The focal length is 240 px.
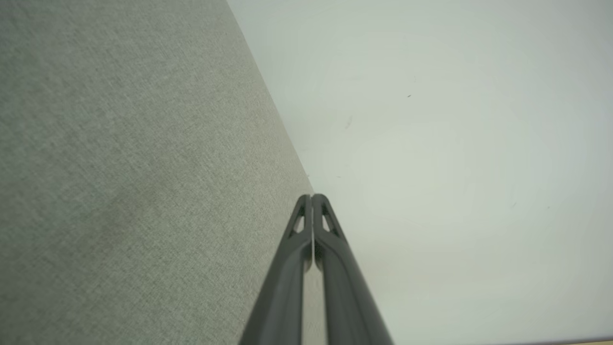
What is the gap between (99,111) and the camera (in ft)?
0.41

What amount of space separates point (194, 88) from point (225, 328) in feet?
0.61

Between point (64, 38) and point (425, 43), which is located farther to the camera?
point (425, 43)

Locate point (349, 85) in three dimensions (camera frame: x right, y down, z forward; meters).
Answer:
(0.087, -0.162, 0.462)

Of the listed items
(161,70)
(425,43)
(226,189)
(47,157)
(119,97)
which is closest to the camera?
(47,157)

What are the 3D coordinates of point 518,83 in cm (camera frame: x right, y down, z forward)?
(37.9, -15.0, 40.0)

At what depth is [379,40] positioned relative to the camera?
41.7 centimetres

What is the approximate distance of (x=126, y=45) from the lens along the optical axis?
5.81 inches

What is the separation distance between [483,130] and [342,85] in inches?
11.33

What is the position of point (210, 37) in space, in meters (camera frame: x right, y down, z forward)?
(-0.100, -0.137, 0.244)

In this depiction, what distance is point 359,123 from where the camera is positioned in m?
0.49

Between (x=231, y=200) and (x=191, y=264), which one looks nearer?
(x=191, y=264)

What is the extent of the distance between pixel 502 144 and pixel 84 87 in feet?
2.00

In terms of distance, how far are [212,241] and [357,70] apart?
15.79 inches

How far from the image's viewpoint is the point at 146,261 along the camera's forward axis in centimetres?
12.9

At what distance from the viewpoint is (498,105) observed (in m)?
0.42

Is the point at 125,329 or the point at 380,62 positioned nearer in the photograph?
the point at 125,329

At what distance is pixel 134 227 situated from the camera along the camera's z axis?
0.415ft

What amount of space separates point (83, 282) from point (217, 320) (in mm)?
91

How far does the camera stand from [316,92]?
1.583 ft

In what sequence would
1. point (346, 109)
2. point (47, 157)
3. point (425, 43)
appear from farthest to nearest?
point (346, 109) > point (425, 43) > point (47, 157)

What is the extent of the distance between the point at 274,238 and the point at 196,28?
0.740 feet

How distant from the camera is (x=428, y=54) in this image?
41.3 cm
